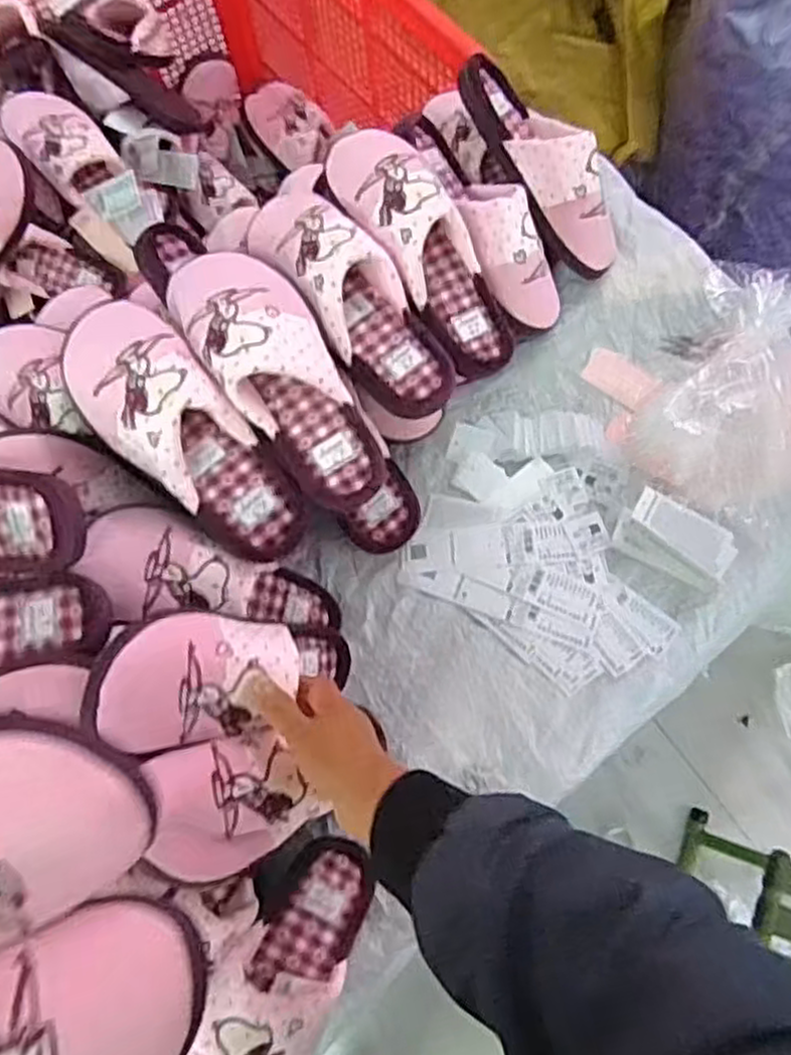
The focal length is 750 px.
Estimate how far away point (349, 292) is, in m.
0.62
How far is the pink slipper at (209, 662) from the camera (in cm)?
58.8
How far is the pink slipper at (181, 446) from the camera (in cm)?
60.2
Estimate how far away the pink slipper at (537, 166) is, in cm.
77.1
